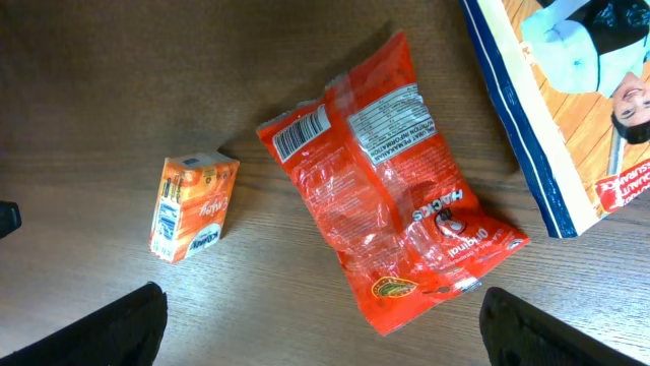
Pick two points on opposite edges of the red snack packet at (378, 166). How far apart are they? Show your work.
Actual span ≈ 14.4 cm
Edges: (329, 85), (457, 295)
Span in the image = √((457 - 329)² + (295 - 85)²) = 246 px
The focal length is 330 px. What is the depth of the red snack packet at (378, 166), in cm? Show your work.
Distance = focal length × actual span / span in the image = 330 × 14.4 / 246 = 19.3 cm
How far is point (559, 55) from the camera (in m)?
0.14
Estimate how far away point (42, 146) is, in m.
0.34
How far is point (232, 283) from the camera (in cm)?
28.3
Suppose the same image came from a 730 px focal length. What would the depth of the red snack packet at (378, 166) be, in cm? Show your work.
Distance = focal length × actual span / span in the image = 730 × 14.4 / 246 = 42.7 cm
